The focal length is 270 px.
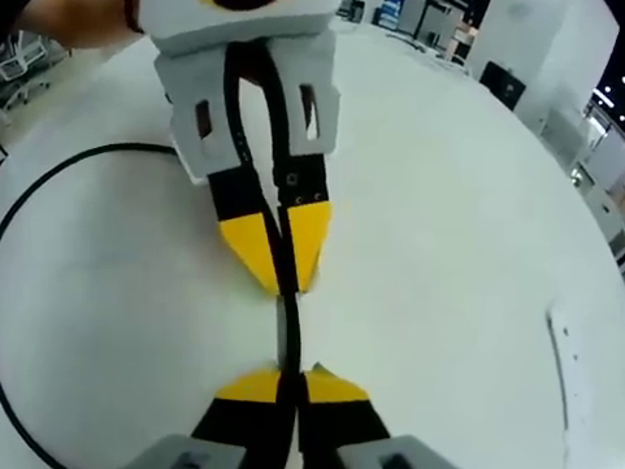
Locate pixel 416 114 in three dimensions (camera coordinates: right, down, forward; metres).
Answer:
(0.151, -0.170, 0.346)

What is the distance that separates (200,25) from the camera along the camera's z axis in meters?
0.07

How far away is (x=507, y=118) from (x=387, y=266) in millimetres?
754

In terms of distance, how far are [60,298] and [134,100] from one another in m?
0.23

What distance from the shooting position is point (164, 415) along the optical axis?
0.299 feet

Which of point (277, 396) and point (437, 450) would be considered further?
point (437, 450)

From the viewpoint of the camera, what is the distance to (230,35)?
81 millimetres

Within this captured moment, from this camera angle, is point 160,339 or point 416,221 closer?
point 160,339

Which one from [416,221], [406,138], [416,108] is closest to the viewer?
[416,221]

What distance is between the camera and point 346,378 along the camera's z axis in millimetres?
124

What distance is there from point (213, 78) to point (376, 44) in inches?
30.90

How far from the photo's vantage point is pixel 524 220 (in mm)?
264

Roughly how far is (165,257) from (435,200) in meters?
0.22

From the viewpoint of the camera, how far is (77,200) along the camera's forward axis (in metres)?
0.14

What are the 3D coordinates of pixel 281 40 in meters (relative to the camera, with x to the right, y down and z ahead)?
(-0.011, -0.083, 0.095)

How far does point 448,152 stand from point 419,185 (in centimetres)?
11.0

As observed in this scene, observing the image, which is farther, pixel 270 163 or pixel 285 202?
pixel 270 163

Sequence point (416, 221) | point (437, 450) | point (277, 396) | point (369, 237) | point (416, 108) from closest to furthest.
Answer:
point (277, 396) < point (437, 450) < point (369, 237) < point (416, 221) < point (416, 108)

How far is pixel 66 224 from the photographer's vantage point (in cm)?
13.0

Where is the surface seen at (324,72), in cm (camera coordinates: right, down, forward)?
(0.6, -7.2, 10.6)

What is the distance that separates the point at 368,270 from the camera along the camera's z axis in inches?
6.55

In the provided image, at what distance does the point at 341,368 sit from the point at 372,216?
4.33 inches

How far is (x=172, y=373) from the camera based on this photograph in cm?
10.4
